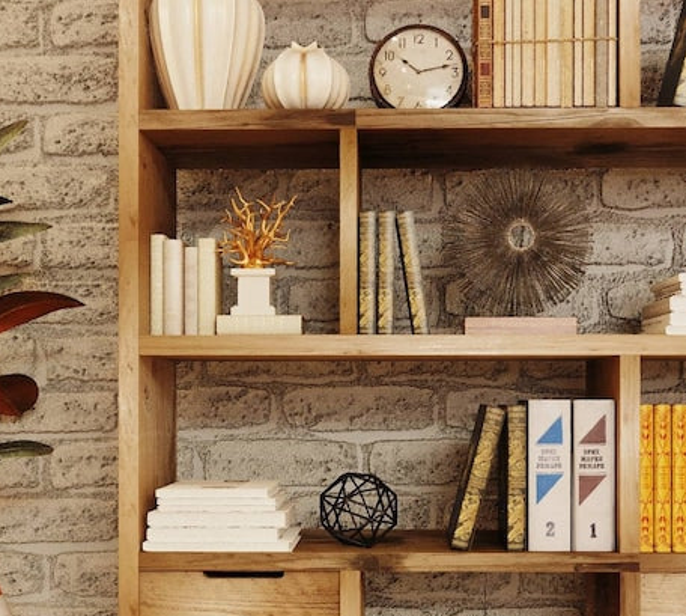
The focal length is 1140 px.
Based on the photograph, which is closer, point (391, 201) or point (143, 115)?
point (143, 115)

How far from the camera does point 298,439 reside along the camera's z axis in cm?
236

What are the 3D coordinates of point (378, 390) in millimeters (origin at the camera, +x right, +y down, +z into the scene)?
(74, 172, 2356)

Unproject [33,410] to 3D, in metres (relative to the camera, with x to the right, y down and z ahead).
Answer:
(-0.64, 0.21, 2.36)

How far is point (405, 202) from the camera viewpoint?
7.76 ft

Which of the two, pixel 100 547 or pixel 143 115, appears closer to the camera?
pixel 143 115

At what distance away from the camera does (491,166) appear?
90.7 inches

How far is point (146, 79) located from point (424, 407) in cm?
86

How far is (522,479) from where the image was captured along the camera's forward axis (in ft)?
6.46

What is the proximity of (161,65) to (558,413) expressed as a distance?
0.92 meters

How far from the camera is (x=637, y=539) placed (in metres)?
1.90

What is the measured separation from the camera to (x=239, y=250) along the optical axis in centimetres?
203

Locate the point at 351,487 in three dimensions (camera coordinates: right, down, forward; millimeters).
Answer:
(17, 357, 2256)

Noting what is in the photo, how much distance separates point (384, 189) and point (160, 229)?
0.48 meters

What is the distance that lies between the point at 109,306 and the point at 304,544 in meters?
0.67

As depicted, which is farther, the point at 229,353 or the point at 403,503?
the point at 403,503

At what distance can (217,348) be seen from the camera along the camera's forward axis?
6.35ft

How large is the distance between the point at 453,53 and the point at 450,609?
112 centimetres

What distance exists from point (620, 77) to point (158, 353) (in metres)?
0.92

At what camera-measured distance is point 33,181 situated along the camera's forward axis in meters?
2.38

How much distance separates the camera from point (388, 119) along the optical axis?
6.34 ft
